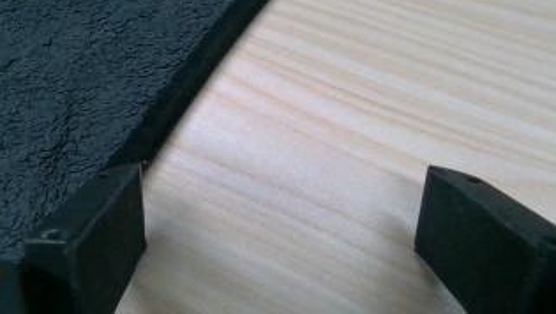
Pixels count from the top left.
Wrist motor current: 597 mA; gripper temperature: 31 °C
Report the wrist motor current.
The wrist motor current is 597 mA.
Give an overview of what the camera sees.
A pale surface with streaky wood grain fills most of the view, and a dark, textured piece of fabric with a smooth edge covers the left side. Two black gripper fingers reach in from the lower left and lower right corners, with nothing held between them.
Which one is deeper in the image, the point at 410,25 or the point at 143,163? Tell me briefly.
The point at 410,25 is deeper.
Guess how far the point at 477,170 is from the lens. (Unit: cm) Tell me briefly.
It's about 12.3 cm away.
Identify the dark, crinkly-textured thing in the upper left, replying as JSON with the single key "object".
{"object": "cloth"}
camera distance: the point at 142,219 less than the towel seen at 29,60?
Yep
How much distance separates the camera from the point at 131,223? (Unit: cm) Tell me briefly.
Around 8.0 cm.
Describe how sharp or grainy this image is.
The image is fairly soft and a little grainy, with the gripper fingers slightly blurred.
